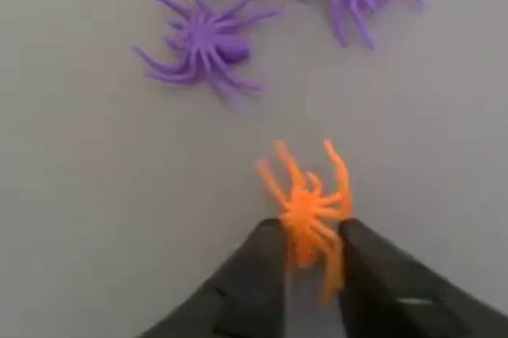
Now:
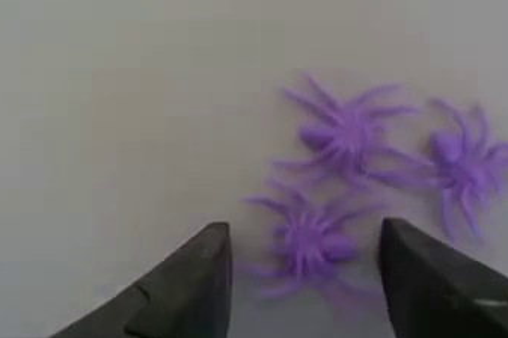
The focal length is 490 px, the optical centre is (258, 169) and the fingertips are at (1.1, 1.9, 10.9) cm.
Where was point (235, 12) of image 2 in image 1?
out of view
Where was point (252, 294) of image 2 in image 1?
[151, 79]
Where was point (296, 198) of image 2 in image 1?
[197, 0]
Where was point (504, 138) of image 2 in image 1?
out of view
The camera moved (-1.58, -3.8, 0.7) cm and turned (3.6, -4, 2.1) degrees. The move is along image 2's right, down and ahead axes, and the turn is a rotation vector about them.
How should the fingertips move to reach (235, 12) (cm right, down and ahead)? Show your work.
In image 1: out of view, so can't triangulate
Depth by eye ≈ 12.1 cm
Right of the camera = (x - centre x) × depth / focal length = (235 - 258) × 12.1 / 490 = -0.6 cm
Down from the camera = (y - centre y) × depth / focal length = (12 - 169) × 12.1 / 490 = -3.9 cm
Offset = (right, down, depth) - fingertips = (-0.6, -3.9, 12.1) - (1.1, 1.9, 10.9) = (-1.7, -5.8, 1.2) cm
Is that point where the fingertips would close? no
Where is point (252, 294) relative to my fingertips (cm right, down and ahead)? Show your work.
In image 1: (151, 79)
Lens distortion: small
With the camera's turn undone = (151, 79) rotated by (-3.6, 4, -2.1) degrees = (185, 115)
Shift in y = 115 - 294 = -179 px
Pixels from centre = 115 - 169 = -54 px
Depth = (focal length × move down - pixels from centre × move ahead) / shift = (490 × (-3.8) - (-54) × 0.7) / (-179) = (-1862 - (-37.8)) / (-179) = -1824.2 / (-179) = 10.2 cm
Right of the camera = (x - centre x) × depth / focal length = (252 - 258) × 10.2 / 490 = -0.1 cm
Down from the camera = (y - centre y) × depth / focal length = (294 - 169) × 10.2 / 490 = 2.6 cm
Offset = (right, down, depth) - fingertips = (-0.1, 2.6, 10.2) - (1.1, 1.9, 10.9) = (-1.2, 0.7, -0.7) cm
Is that point where the fingertips would close? yes
